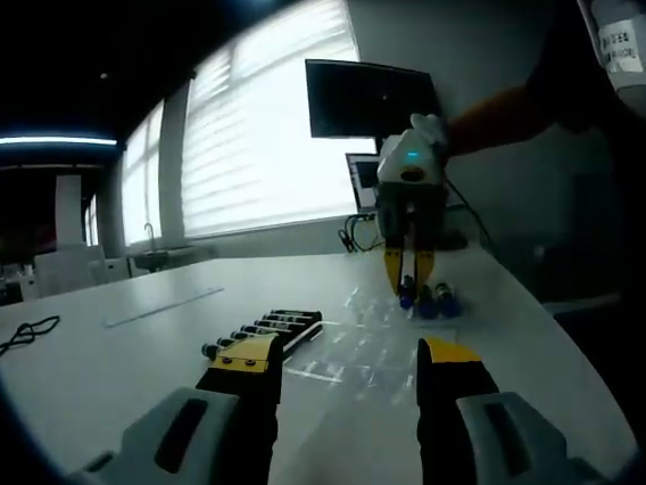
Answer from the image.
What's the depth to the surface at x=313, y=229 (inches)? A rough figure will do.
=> 56 inches
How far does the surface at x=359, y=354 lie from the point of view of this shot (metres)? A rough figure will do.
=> 0.20 metres
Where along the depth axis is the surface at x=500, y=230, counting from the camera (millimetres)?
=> 877 millimetres
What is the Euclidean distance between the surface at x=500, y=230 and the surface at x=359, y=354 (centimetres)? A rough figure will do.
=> 104 centimetres
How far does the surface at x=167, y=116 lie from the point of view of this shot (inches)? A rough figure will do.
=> 93 inches
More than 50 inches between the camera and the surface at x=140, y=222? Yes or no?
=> yes
